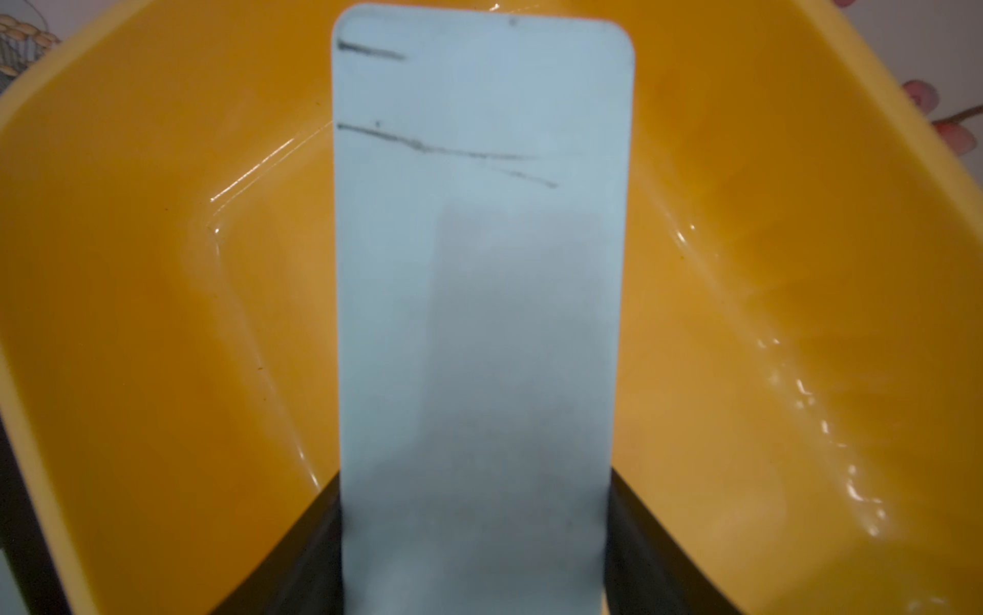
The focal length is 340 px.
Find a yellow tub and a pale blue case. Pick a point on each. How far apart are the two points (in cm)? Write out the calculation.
Yellow tub: at (133, 319), depth ≈ 13.1 cm
Pale blue case: at (479, 267), depth ≈ 7.5 cm
Difference in the image plane ≈ 13.4 cm
Depth difference = 13.1 - 7.5 = 5.6 cm
Total distance = √(difference in the image plane² + depth difference²) = √(13.4² + 5.6²) = 14.5 cm
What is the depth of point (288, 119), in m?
0.16
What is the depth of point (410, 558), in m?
0.08
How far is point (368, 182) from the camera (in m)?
0.07
